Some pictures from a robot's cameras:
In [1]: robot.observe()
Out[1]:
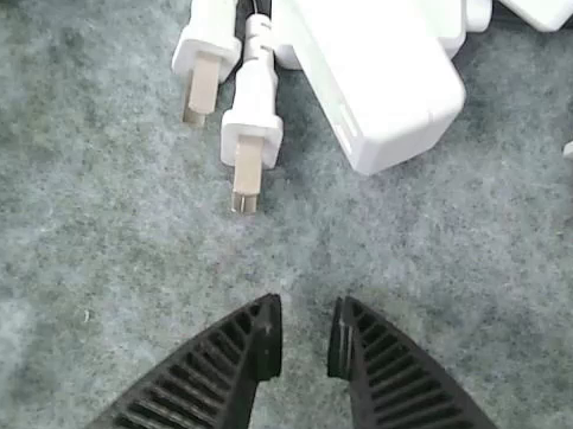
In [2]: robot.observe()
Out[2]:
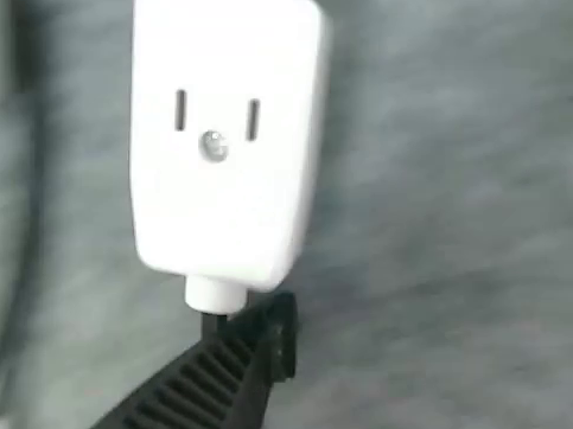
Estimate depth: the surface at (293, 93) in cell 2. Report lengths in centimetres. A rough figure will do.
About 9cm.
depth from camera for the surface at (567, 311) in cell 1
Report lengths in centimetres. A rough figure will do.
About 13cm.
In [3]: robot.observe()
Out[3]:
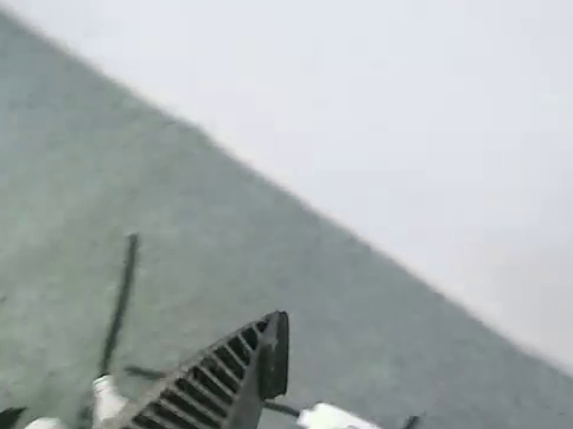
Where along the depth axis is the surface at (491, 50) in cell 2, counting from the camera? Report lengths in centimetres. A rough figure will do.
Roughly 11cm from the viewpoint.
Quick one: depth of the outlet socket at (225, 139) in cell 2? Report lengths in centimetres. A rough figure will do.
The depth is 9cm.
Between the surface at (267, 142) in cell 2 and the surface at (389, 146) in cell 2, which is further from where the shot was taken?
The farther one is the surface at (389, 146) in cell 2.
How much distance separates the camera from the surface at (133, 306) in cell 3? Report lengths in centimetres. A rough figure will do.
It's roughly 42cm from the lens.
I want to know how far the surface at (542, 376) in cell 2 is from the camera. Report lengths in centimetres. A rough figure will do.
Close to 12cm.
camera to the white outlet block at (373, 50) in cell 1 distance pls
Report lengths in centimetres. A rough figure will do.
Roughly 11cm.
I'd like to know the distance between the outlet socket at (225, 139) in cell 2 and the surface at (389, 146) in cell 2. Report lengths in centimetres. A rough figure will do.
About 4cm apart.
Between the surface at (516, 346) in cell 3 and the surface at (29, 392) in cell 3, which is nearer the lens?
Should be the surface at (29, 392) in cell 3.
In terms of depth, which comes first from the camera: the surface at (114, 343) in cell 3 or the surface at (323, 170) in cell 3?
The nearer one is the surface at (114, 343) in cell 3.
